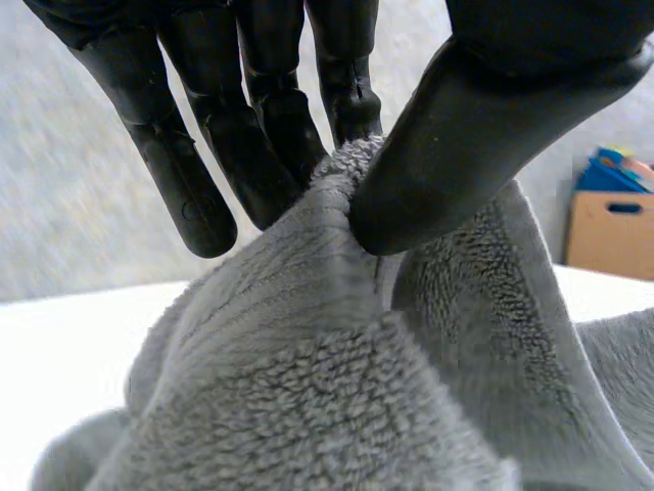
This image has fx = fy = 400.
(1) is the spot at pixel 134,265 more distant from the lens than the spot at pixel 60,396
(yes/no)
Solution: yes
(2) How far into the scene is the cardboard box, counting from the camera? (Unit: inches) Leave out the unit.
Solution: 44.8
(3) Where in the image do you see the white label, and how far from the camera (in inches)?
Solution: no white label visible
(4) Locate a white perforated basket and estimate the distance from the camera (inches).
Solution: not in frame
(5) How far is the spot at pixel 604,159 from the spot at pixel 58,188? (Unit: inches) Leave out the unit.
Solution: 54.6
